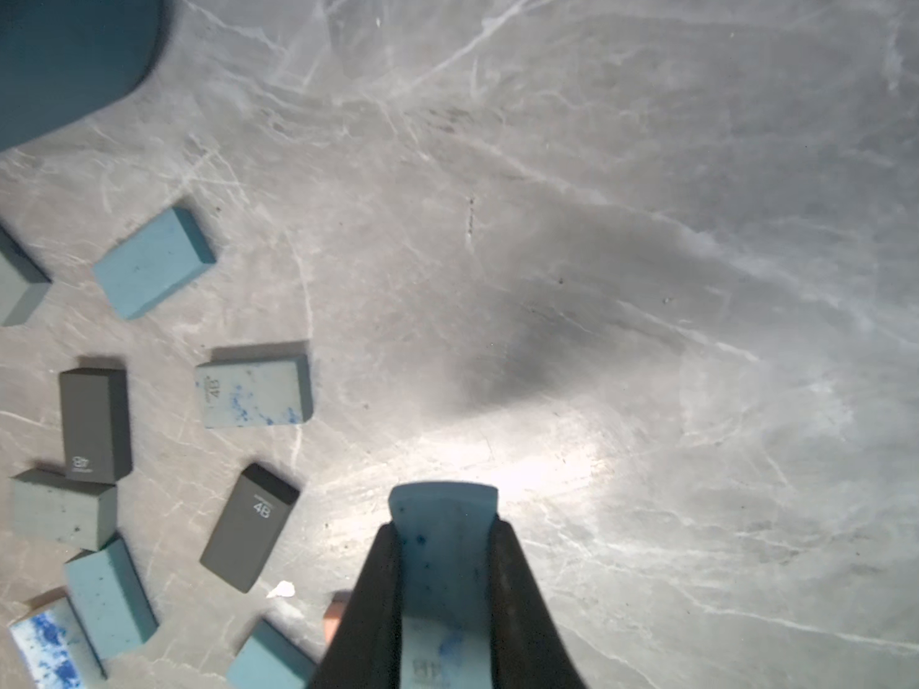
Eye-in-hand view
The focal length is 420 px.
**Question:** If a robot that mixes up left and right were told to grab the one on the right in this view, which of the pale blue eraser at (108, 597) or the blue speckled eraser at (252, 393) would it grab?
**Answer:** the pale blue eraser

**Question:** For someone standing in front of the camera and facing it, is the blue speckled eraser at (252, 393) to their left or right?
**Answer:** right

**Question:** Taking the top-left corner as the origin, which would have the minimum y pixel coordinate, the pale blue eraser at (108, 597) or the blue speckled eraser at (252, 393)?
**Answer:** the blue speckled eraser

**Question:** With the camera held level facing north, which way from centre lies the dark teal storage box at (38, 47), west or east?
**Answer:** west

